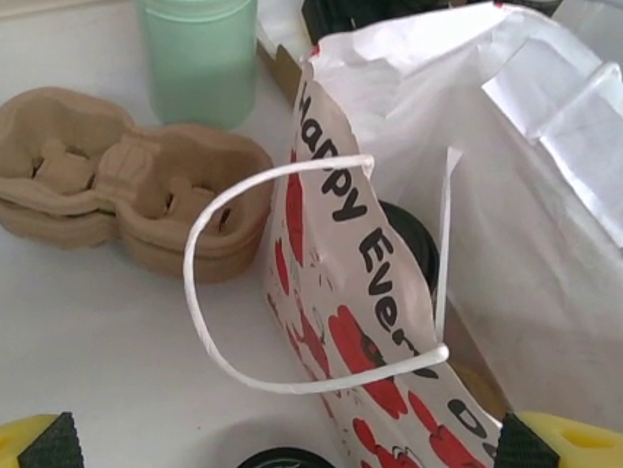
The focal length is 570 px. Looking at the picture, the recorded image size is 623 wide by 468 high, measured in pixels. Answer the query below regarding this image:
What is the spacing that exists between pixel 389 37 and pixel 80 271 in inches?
12.74

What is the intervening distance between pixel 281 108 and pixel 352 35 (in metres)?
0.327

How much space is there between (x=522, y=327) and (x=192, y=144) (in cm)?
26.6

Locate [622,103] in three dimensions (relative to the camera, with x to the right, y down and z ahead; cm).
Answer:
(14.0, -5.9, 26.3)

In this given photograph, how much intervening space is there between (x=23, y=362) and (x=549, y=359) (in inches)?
14.43

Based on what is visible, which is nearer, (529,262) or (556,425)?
(556,425)

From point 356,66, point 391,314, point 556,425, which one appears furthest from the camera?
point 356,66

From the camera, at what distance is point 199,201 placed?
447 mm

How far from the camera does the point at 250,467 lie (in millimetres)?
348

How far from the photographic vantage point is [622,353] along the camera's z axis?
29.0 centimetres

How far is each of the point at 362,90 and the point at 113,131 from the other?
23.5cm

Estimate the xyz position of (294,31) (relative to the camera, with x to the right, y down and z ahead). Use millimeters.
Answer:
(-18, -201, 563)

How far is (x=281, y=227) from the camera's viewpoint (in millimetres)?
338

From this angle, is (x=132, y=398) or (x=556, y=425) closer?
(x=556, y=425)

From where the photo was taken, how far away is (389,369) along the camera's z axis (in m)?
0.186

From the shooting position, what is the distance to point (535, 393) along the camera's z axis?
1.228ft

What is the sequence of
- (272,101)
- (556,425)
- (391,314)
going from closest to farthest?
(556,425)
(391,314)
(272,101)

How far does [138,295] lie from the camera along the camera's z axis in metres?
0.456

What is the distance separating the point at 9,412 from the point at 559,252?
0.381 metres

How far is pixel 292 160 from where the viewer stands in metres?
0.269

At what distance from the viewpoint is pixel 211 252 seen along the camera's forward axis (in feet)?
1.267

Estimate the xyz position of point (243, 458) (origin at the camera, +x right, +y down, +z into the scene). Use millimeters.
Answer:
(-49, 159, 404)

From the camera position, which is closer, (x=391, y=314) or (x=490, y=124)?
(x=391, y=314)
